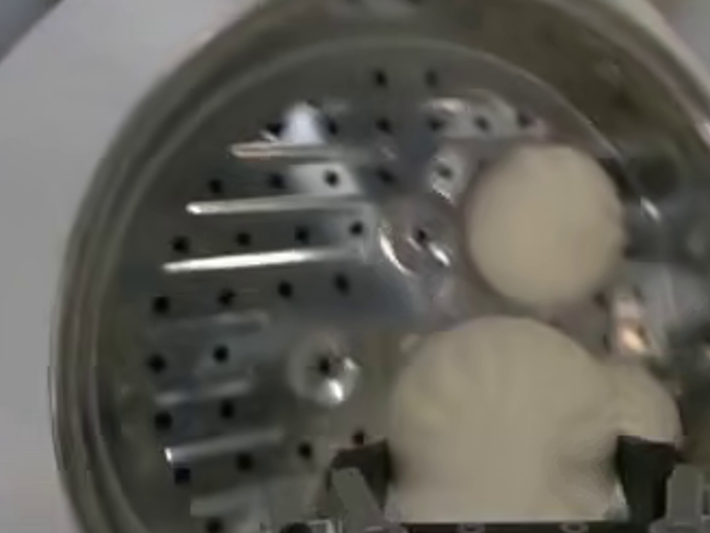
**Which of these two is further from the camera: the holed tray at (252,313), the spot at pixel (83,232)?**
The holed tray at (252,313).

